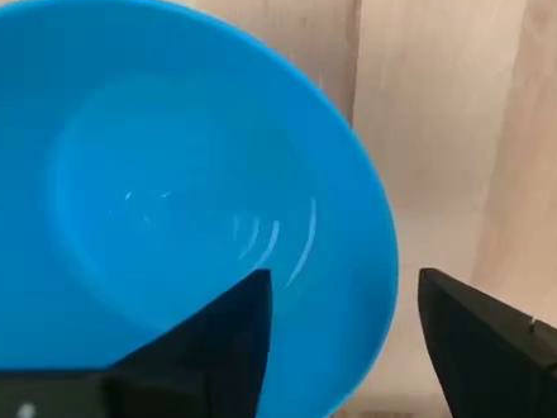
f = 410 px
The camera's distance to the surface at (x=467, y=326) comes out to 76 millimetres.
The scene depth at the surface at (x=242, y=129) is 125 millimetres.
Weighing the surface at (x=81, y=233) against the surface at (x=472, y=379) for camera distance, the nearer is the surface at (x=472, y=379).
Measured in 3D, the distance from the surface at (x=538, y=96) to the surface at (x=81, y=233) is 151 millimetres.
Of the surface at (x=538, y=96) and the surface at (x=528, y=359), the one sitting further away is the surface at (x=538, y=96).
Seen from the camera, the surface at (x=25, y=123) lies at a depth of 120 millimetres.
